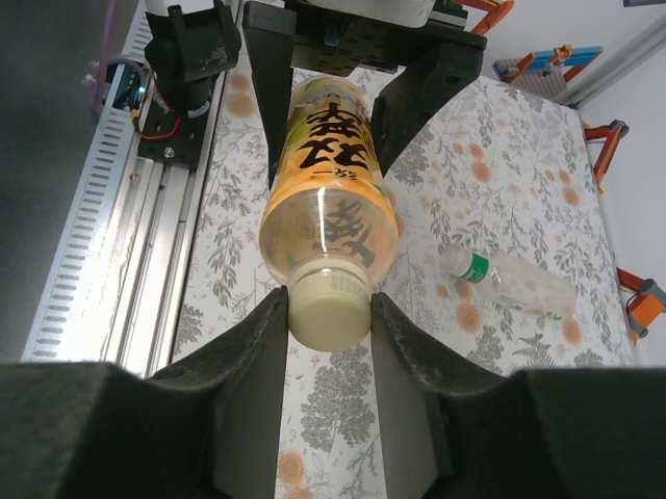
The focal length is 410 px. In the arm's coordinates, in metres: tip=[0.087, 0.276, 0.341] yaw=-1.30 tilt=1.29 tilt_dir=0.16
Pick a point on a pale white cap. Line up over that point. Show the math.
Pale white cap: pixel (330, 310)
Going straight down, the gripper lands at: (330, 300)
Error right in the picture: about -0.003 m
Error up in the picture: about -0.006 m
Picture right, in the arm's axes = (cos(yaw), sin(yaw)) = (cos(-1.30), sin(-1.30)) = (0.267, -0.964)
Picture up, in the arm's axes = (-sin(yaw), cos(yaw)) = (0.964, 0.267)
Move = error right * picture right + error up * picture up = -0.003 * (0.267, -0.964) + (-0.006) * (0.964, 0.267) = (-0.007, 0.001) m
Target = tip + move = (0.087, 0.276) + (-0.007, 0.001) = (0.080, 0.277) m
Distance to move = sqrt((-0.007)^2 + 0.001^2) = 0.007 m
Lined up before moving (within 0.02 m)? 0.007 < 0.02, so yes
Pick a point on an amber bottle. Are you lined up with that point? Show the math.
Amber bottle: pixel (331, 199)
Going straight down, the gripper lands at: (330, 300)
Error right in the picture: about -0.002 m
Error up in the picture: about 0.038 m
Picture right, in the arm's axes = (cos(yaw), sin(yaw)) = (cos(-1.30), sin(-1.30)) = (0.267, -0.964)
Picture up, in the arm's axes = (-sin(yaw), cos(yaw)) = (0.964, 0.267)
Move = error right * picture right + error up * picture up = -0.002 * (0.267, -0.964) + 0.038 * (0.964, 0.267) = (0.036, 0.012) m
Target = tip + move = (0.087, 0.276) + (0.036, 0.012) = (0.123, 0.288) m
Distance to move = sqrt(0.036^2 + 0.012^2) = 0.038 m
Lined up (within 0.02 m)? 0.038 >= 0.02, so no
